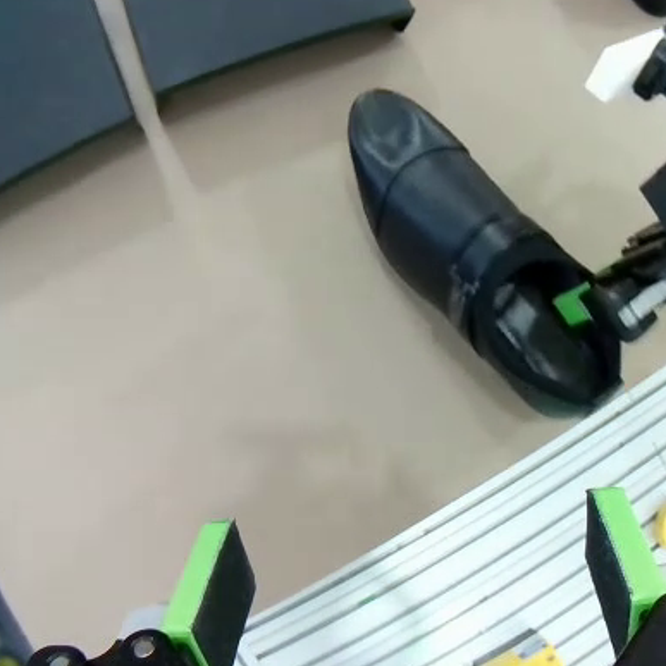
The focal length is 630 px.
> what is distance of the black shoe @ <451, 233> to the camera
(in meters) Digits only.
0.40
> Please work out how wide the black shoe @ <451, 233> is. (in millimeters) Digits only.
85
